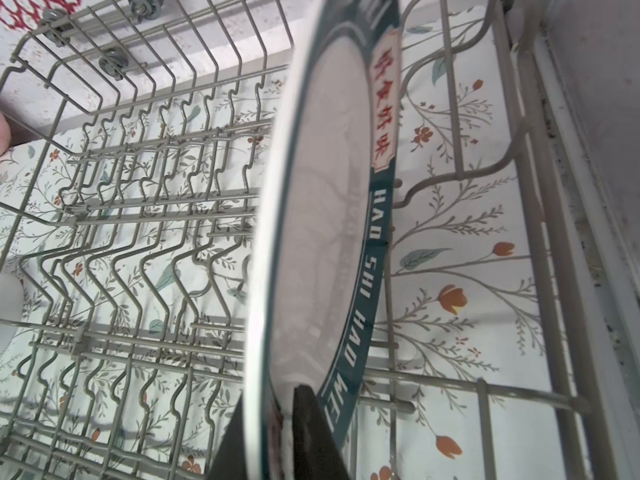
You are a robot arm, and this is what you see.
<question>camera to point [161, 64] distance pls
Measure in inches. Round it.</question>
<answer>roughly 13 in</answer>
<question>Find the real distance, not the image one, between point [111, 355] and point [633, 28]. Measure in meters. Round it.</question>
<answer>roughly 0.41 m</answer>
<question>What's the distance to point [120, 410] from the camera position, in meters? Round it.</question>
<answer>roughly 0.22 m</answer>
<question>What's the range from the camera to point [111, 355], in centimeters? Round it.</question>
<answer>roughly 22 cm</answer>
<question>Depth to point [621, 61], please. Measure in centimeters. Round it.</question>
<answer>roughly 22 cm</answer>
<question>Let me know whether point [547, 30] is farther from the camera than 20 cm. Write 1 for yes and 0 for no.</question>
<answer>1</answer>
